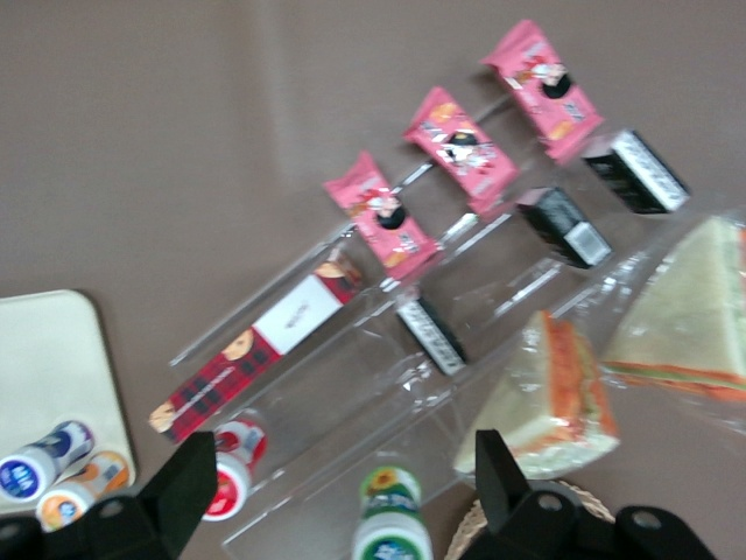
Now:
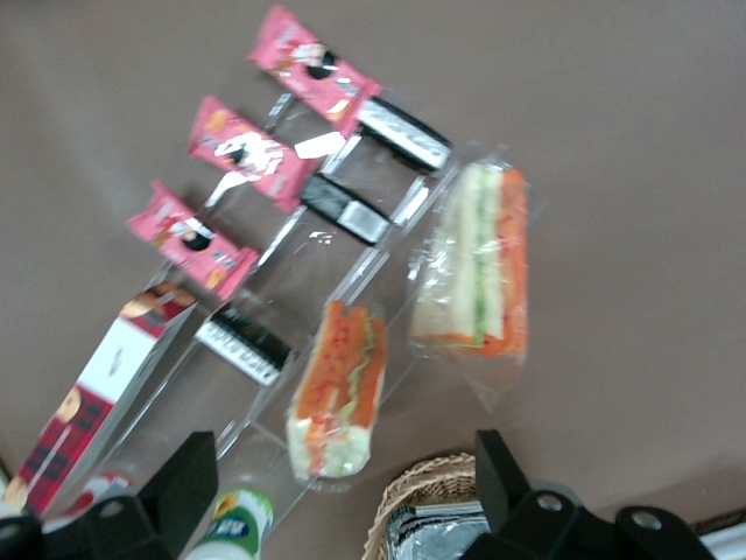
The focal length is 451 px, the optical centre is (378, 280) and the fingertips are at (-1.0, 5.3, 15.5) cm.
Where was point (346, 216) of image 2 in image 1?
[574, 234]
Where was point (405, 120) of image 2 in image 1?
[654, 160]
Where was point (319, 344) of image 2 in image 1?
[546, 349]
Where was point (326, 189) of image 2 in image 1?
[563, 205]
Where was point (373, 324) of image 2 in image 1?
[582, 342]
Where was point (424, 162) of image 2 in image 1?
[660, 203]
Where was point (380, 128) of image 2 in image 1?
[631, 162]
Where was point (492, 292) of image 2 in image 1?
out of view
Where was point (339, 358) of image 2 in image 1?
[566, 367]
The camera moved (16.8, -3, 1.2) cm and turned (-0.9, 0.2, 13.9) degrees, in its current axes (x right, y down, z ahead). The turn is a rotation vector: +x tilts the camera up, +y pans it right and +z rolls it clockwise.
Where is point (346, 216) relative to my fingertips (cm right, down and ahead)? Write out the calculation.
Same point in image 1: (574, 234)
Lens distortion: small
Without the rotation = (574, 234) rotated by (0.9, -0.2, -13.9) degrees = (555, 181)
Parallax in x = 555 - 346 = 209 px
Pixels from centre = 555 - 378 = 177 px
Depth = (focal length · move right - pixels from centre · move ahead) / parallax = (451 · 16.8 - 177 · 1.2) / 209 = (7576.8 - 212.4) / 209 = 7364.4 / 209 = 35.2 cm
Right of the camera = (x - centre x) · depth / focal length = (346 - 378) · 35.2 / 451 = -2.5 cm
Down from the camera = (y - centre y) · depth / focal length = (216 - 280) · 35.2 / 451 = -5.0 cm
Offset = (right, down, depth) - fingertips = (-2.5, -5.0, 35.2) - (-1.0, 5.3, 15.5) = (-1.5, -10.3, 19.7) cm
Would closing now pinch that exact spot? no
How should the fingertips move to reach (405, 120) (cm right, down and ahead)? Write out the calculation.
Same point in image 1: (654, 160)
Lens distortion: small
Without the rotation = (654, 160) rotated by (0.9, -0.2, -13.9) degrees = (615, 90)
Parallax in x = 615 - 405 = 210 px
Pixels from centre = 615 - 378 = 237 px
Depth = (focal length · move right - pixels from centre · move ahead) / parallax = (451 · 16.8 - 237 · 1.2) / 210 = (7576.8 - 284.4) / 210 = 7292.4 / 210 = 34.7 cm
Right of the camera = (x - centre x) · depth / focal length = (405 - 378) · 34.7 / 451 = 2.1 cm
Down from the camera = (y - centre y) · depth / focal length = (120 - 280) · 34.7 / 451 = -12.3 cm
Offset = (right, down, depth) - fingertips = (2.1, -12.3, 34.7) - (-1.0, 5.3, 15.5) = (3.1, -17.6, 19.2) cm
Would closing now pinch that exact spot? no
